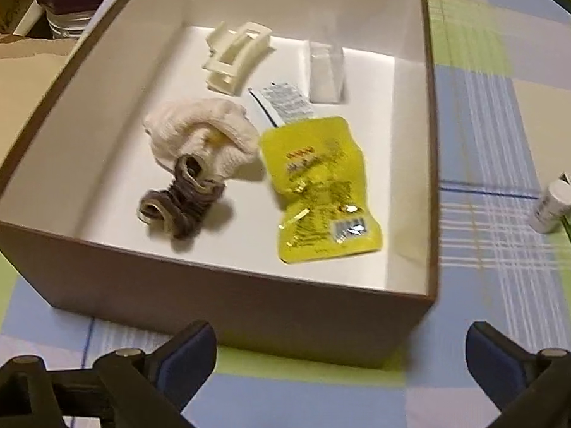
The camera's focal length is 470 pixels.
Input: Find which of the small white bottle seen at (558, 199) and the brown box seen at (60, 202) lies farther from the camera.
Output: the small white bottle
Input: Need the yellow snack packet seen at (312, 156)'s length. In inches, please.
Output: roughly 4.1 inches
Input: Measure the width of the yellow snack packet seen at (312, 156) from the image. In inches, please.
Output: roughly 2.6 inches
